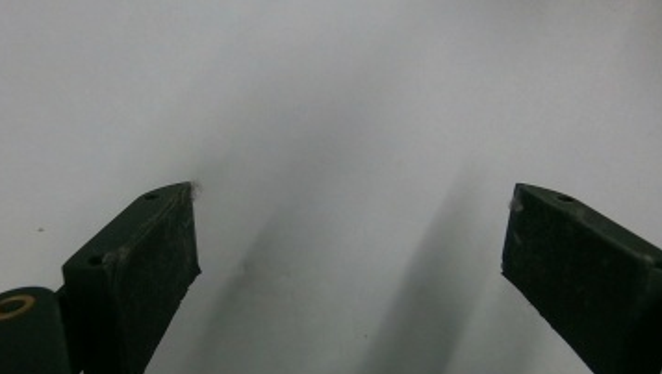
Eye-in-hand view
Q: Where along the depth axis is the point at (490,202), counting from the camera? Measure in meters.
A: 0.130 meters.
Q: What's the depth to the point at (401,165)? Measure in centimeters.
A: 13.2 centimeters.
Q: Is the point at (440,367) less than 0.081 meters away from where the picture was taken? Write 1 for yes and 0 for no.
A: 0
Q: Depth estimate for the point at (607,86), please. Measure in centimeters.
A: 14.7 centimeters.
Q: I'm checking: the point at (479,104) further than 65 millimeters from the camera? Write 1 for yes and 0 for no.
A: 1
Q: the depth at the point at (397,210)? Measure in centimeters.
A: 12.7 centimeters.
